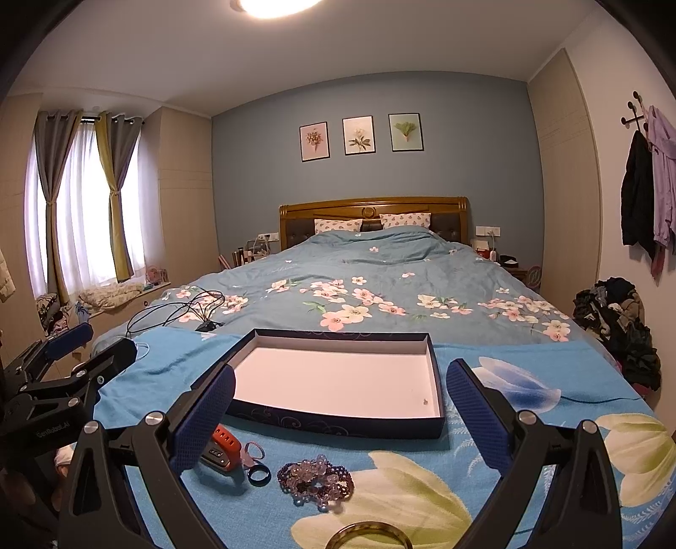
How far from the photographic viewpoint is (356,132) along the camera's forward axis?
7.064ft

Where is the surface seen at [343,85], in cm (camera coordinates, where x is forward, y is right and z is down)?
(201.1, 4.0, -210.6)

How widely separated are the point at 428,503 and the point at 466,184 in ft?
8.151

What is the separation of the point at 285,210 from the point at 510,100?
2.657m

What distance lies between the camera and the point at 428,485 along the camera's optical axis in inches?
6.64

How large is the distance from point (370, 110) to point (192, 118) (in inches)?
79.08

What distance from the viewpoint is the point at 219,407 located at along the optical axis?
0.089 m

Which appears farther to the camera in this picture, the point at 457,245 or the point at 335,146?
the point at 335,146

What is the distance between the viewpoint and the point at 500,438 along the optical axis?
2.37 inches

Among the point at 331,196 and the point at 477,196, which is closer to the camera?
the point at 477,196

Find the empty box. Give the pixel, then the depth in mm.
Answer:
[338,424], 237 mm

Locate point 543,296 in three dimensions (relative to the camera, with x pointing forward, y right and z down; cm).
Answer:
(201.1, 204.6, 4.0)

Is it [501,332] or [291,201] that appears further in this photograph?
[291,201]

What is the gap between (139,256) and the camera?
7.104ft

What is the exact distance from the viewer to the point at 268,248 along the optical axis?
271.0 cm

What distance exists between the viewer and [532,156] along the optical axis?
174.0 centimetres

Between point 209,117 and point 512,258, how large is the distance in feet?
12.410

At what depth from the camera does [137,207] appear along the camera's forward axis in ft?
6.730
